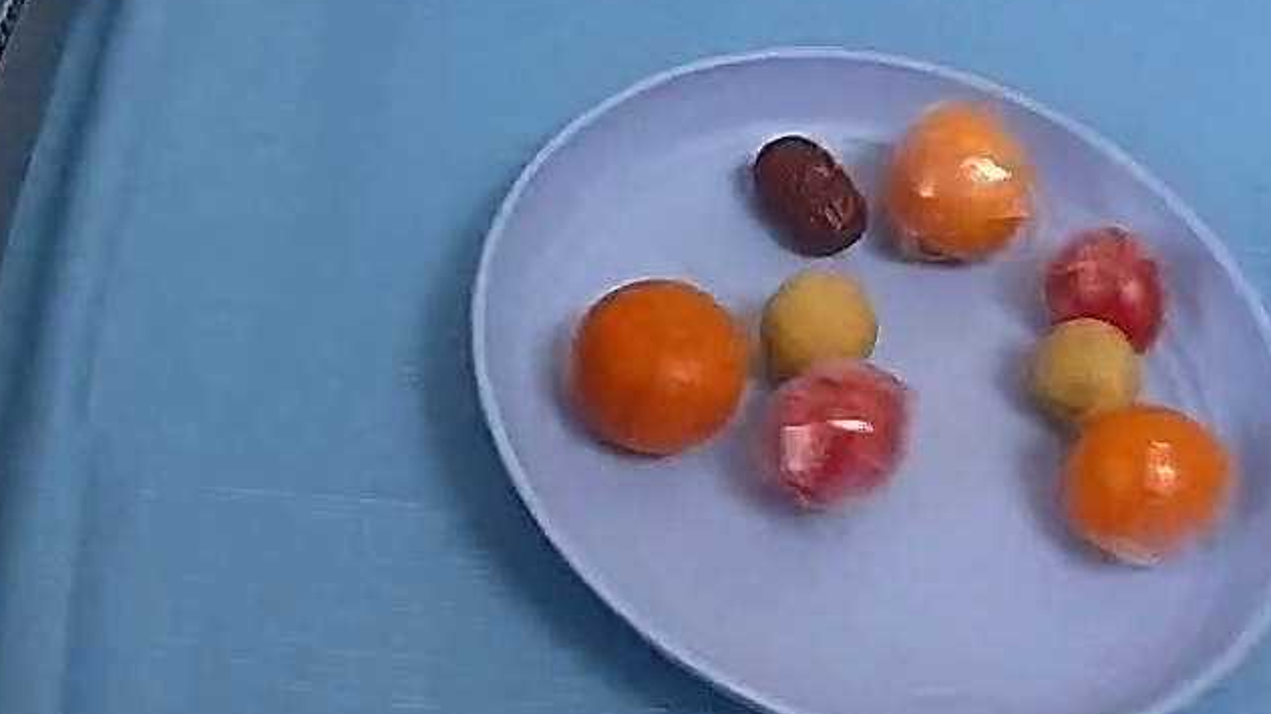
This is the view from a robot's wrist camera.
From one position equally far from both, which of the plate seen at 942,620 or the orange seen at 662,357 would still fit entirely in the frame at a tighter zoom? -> the orange
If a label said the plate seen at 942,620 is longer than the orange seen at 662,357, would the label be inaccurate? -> no
